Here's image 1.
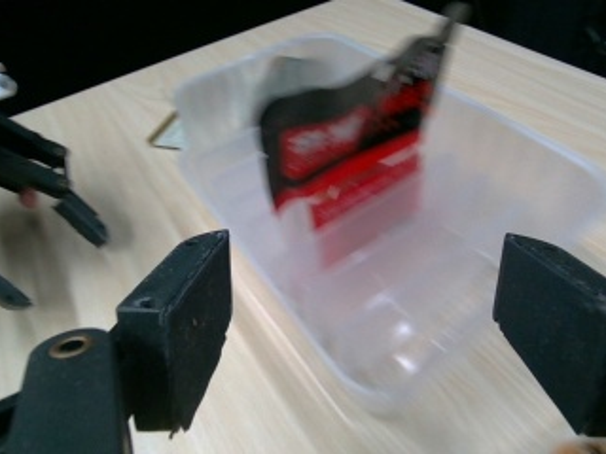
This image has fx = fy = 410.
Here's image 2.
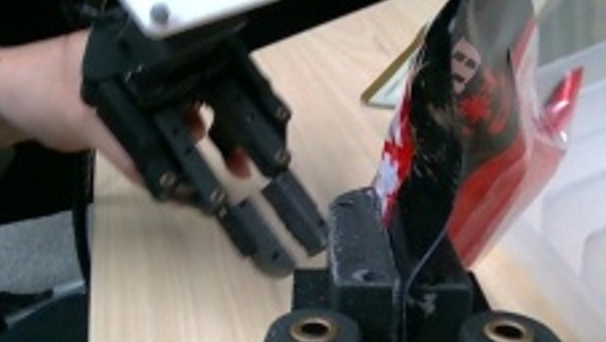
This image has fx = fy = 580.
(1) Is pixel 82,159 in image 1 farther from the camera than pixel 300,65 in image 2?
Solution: no
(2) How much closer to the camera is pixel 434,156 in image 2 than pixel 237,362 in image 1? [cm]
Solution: 15.0 cm
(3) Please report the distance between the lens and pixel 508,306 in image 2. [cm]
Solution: 25.7 cm
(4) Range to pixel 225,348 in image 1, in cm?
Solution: 24.5 cm
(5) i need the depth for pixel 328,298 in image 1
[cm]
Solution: 23.2 cm
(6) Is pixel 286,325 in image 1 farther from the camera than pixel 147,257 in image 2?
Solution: no
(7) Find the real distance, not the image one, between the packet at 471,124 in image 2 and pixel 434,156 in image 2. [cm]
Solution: 0.8 cm
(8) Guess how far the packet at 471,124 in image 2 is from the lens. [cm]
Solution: 8.9 cm
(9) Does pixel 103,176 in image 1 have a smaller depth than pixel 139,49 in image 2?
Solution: no
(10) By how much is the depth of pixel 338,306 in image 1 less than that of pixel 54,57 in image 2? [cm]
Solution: 6.1 cm
